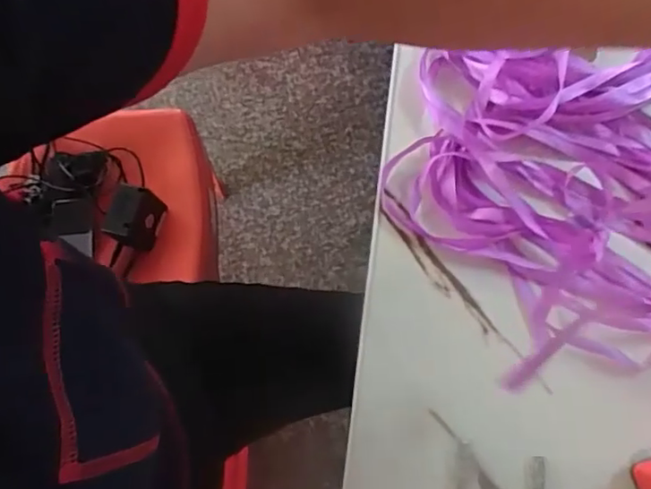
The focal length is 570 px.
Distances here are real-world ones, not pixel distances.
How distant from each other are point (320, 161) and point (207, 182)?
41.5 cm

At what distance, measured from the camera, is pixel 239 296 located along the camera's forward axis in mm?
598

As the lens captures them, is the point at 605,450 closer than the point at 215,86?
Yes

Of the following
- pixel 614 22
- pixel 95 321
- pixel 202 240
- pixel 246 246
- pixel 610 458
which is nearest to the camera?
pixel 614 22

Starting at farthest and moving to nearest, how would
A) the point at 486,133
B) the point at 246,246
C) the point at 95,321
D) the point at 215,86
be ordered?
the point at 215,86
the point at 246,246
the point at 95,321
the point at 486,133

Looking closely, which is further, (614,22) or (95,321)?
(95,321)

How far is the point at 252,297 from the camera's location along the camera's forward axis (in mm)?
599

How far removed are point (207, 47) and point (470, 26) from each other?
0.12 m

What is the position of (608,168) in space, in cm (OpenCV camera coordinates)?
(22.0, -5.9, 45.1)

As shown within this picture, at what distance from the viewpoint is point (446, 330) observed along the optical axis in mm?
422

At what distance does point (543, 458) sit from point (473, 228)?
16.8cm

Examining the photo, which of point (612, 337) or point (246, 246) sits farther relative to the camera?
point (246, 246)

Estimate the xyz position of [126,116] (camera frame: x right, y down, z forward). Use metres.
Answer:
(-0.310, -0.199, 0.888)

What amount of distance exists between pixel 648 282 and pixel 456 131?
0.594 ft

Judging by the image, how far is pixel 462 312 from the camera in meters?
0.42

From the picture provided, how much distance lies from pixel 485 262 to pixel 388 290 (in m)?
0.07

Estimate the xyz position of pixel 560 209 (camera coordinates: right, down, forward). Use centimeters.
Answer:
(18.0, -2.7, 44.3)

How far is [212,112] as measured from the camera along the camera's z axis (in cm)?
130.5

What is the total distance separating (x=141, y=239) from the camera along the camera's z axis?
0.84 m

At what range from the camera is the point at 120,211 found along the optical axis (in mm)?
798

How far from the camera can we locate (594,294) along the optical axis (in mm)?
421

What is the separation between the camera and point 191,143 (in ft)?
2.95

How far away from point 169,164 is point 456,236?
22.62 inches
